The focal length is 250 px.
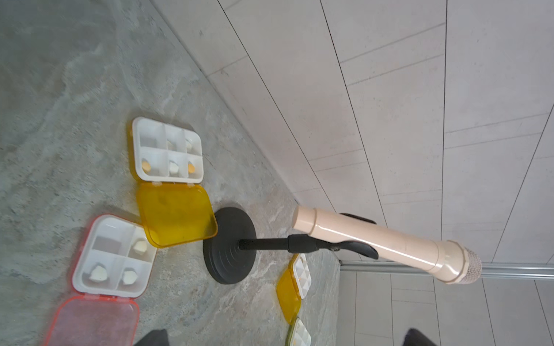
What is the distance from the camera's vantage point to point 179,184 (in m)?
0.304

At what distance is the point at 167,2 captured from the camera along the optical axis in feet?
1.144

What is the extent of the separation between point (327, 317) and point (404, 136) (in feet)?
1.732

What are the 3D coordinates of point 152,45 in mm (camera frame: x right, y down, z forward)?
(-151, -144, 321)

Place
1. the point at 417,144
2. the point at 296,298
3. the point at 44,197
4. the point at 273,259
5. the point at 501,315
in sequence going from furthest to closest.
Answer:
the point at 501,315, the point at 296,298, the point at 273,259, the point at 417,144, the point at 44,197

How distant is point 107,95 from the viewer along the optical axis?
26.3cm

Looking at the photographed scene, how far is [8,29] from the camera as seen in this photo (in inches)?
8.22

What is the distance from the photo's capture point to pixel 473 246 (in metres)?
0.619

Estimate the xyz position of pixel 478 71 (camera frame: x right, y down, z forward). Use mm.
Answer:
(261, -121, 321)

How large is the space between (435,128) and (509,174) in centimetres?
18.0

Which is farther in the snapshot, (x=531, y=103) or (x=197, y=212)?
(x=531, y=103)

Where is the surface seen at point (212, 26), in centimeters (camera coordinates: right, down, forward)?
(-8.7, -18.5, 35.8)

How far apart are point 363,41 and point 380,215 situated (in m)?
0.417

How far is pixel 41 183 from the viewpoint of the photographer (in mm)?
204

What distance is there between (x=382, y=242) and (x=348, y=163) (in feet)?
0.866

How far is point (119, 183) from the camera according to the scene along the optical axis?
0.840 ft

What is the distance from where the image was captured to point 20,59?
0.691 feet

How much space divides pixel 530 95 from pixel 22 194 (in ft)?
1.840

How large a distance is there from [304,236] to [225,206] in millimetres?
136

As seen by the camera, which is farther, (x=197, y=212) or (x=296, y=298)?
(x=296, y=298)

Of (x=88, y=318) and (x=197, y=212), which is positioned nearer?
(x=88, y=318)

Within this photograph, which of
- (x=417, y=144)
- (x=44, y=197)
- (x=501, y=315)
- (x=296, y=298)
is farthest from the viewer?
(x=501, y=315)

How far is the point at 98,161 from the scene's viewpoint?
243 mm
